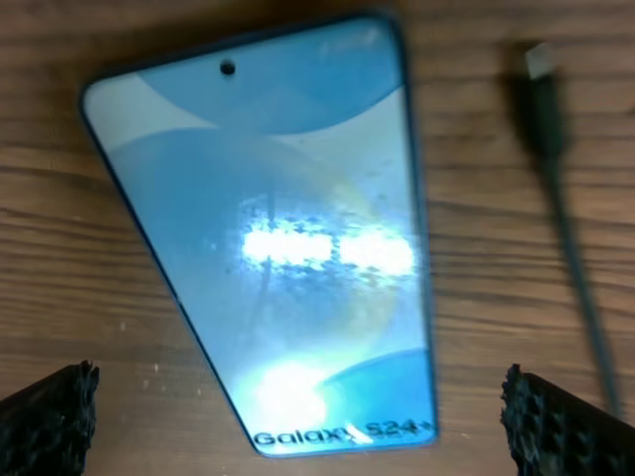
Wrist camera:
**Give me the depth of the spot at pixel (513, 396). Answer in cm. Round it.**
About 9 cm.

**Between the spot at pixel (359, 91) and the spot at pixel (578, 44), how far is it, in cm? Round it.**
About 5 cm.

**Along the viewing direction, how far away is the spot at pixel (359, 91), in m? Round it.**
About 0.09 m.

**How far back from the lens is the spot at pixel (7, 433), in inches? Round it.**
About 3 in.

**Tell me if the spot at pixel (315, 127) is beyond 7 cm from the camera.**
Yes.

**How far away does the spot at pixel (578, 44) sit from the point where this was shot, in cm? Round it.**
About 10 cm.

